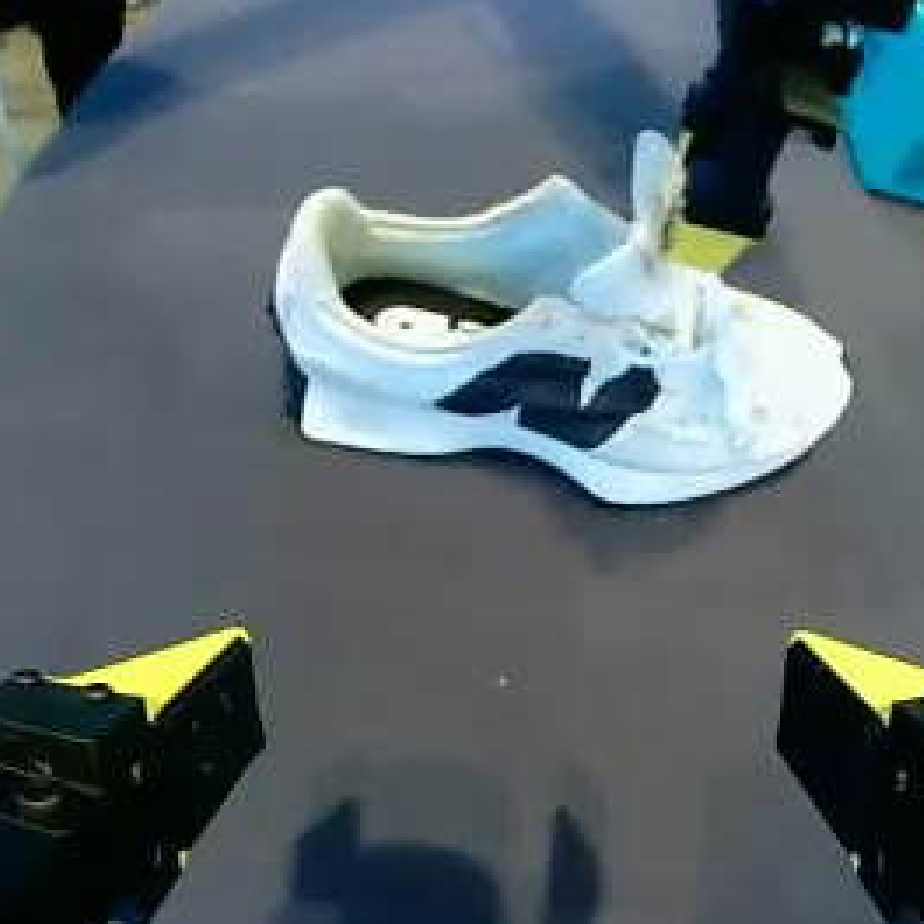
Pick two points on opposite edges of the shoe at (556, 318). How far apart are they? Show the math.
Actual size ≈ 14.5 cm
Edges: (534, 189), (586, 489)
Size in the image = √((586 − 534)² + (489 − 189)²) = 304 px
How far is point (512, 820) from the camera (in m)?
0.278
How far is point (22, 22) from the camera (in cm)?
185.4
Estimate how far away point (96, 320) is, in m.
0.391
